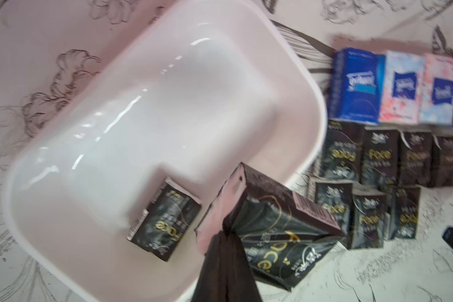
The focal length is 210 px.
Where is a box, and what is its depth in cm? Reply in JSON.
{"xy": [165, 100], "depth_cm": 21.9}
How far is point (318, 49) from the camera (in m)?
0.245
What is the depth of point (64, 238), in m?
0.184
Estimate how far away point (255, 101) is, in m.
0.236
